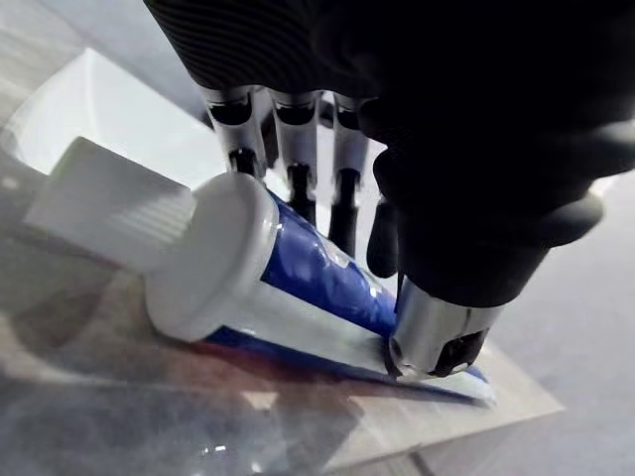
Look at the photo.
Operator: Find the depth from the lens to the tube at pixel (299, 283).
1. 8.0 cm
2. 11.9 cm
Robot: 1
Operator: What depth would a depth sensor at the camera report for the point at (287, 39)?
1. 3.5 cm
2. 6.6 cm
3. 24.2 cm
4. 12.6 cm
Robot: 2
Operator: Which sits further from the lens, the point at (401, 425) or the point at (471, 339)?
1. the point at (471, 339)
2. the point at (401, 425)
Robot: 2
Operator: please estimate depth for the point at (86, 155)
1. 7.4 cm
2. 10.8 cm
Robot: 1
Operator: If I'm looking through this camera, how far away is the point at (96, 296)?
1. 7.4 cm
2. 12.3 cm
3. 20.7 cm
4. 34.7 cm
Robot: 1
